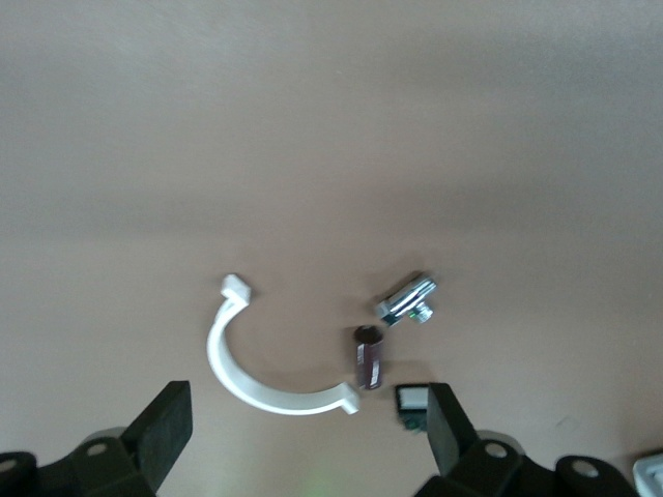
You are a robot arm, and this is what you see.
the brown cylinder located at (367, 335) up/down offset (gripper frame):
Down 4 centimeters.
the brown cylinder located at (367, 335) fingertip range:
23 centimeters.
